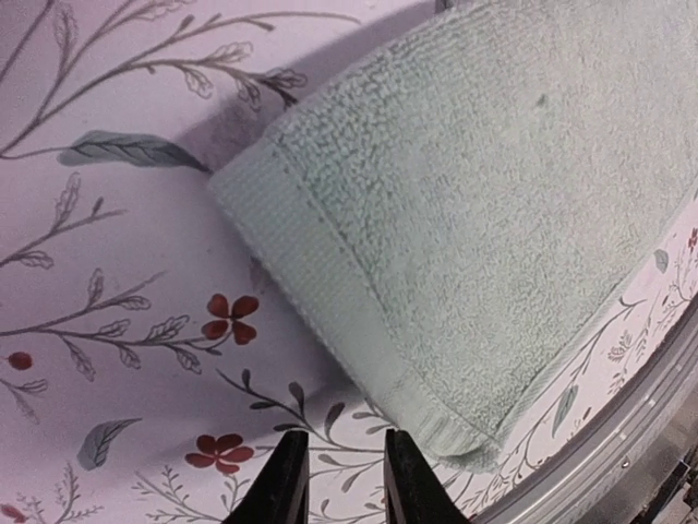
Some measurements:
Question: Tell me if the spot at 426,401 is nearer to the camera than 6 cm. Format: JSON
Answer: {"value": false}

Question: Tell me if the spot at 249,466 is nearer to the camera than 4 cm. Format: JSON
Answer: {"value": false}

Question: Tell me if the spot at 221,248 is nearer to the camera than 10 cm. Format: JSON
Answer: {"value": true}

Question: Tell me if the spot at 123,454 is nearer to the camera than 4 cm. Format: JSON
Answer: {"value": false}

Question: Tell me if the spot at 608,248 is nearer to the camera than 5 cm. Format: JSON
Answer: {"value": false}

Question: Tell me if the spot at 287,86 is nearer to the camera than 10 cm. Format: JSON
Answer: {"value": true}

